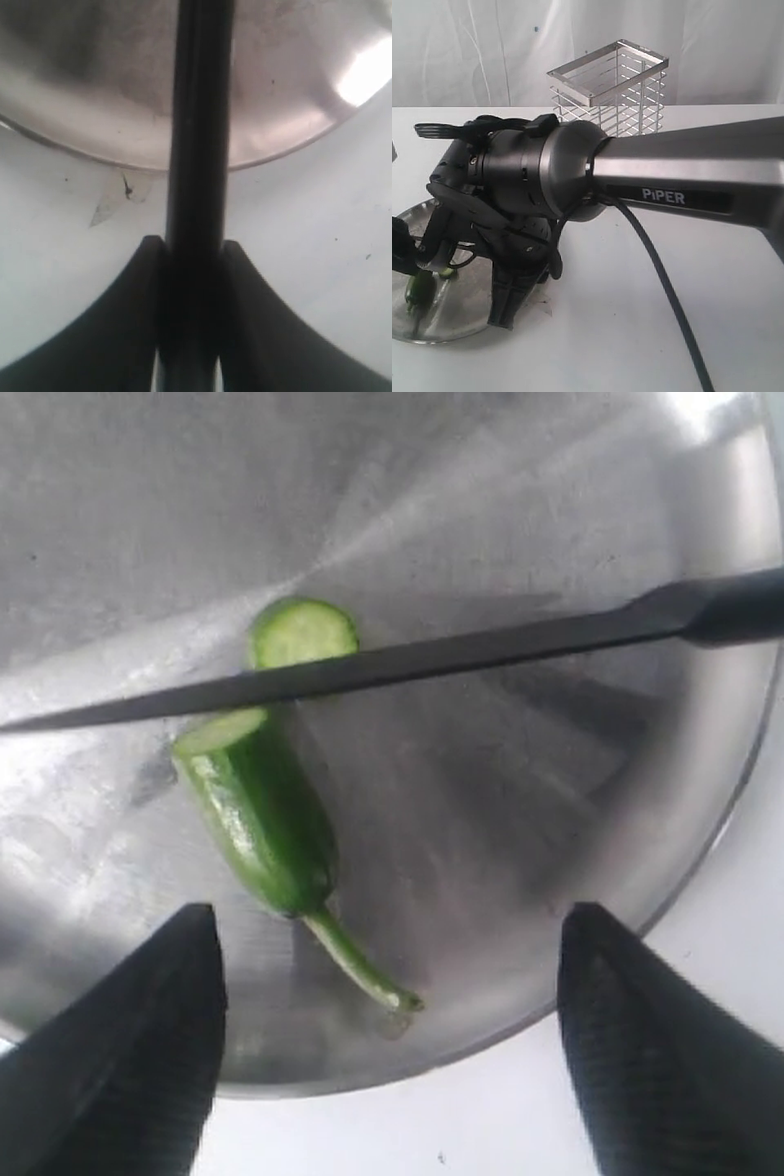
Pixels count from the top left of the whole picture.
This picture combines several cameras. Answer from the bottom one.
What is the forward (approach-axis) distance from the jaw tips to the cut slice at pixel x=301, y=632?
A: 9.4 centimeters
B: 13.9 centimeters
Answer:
A
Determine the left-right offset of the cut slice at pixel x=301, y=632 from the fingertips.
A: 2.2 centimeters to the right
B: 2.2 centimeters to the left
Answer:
B
